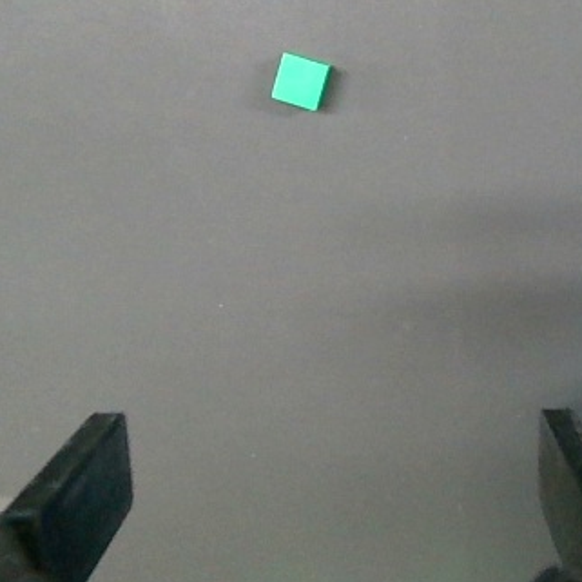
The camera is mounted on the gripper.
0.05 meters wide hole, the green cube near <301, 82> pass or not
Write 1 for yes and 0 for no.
1

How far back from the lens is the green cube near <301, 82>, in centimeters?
I'd estimate 52.9 centimeters.

